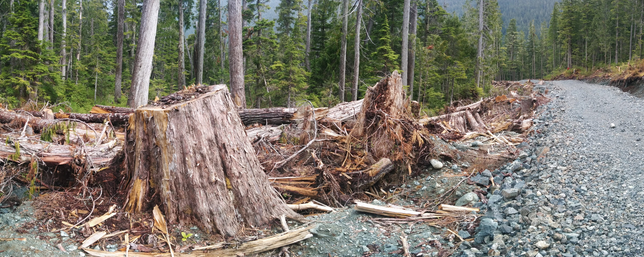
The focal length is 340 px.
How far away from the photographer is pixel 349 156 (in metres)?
5.85

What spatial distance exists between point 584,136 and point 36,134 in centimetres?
1070

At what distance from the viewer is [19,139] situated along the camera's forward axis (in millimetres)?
4089

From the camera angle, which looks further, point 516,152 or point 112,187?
point 516,152

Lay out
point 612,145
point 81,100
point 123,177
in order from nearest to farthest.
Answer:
point 123,177 → point 612,145 → point 81,100

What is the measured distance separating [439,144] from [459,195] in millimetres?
1992

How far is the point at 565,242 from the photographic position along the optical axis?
114 inches

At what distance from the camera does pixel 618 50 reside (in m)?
46.8

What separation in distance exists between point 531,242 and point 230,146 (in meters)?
2.92

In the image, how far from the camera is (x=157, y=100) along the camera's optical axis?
12.5 ft

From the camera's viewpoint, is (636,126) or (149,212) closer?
(149,212)

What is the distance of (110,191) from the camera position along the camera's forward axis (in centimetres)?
370

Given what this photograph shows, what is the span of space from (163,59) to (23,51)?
18634 millimetres

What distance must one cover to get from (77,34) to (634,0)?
62257 millimetres

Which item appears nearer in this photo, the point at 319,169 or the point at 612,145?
the point at 319,169

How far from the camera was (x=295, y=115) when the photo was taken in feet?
25.9

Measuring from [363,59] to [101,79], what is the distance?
21931 mm

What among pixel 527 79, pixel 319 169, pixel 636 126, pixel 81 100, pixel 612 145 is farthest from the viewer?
pixel 527 79

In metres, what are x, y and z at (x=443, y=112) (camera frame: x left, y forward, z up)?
(-5.11, 14.22, 0.67)

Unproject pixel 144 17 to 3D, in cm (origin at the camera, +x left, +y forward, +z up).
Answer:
(470, 895, 295)

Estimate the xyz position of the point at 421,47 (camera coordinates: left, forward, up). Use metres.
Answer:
(-6.35, 21.58, 5.15)

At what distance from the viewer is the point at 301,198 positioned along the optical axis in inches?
188

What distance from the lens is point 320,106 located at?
1891 centimetres
